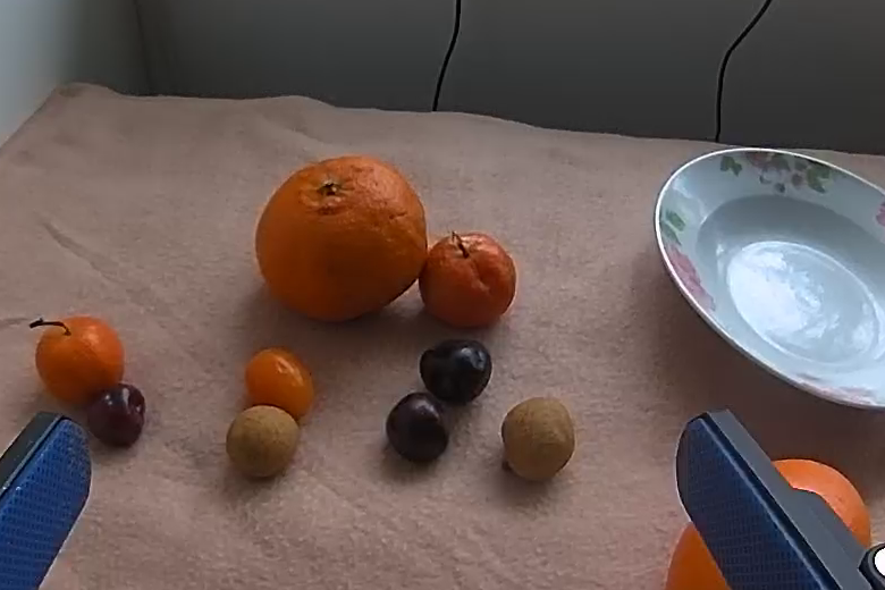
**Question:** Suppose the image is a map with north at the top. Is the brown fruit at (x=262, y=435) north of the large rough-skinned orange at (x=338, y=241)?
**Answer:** no

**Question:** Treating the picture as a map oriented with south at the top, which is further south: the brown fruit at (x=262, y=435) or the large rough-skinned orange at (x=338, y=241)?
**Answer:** the large rough-skinned orange

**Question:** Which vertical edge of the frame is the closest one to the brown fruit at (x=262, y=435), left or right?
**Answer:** left

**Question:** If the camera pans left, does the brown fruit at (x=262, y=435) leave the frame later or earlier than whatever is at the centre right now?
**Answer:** later

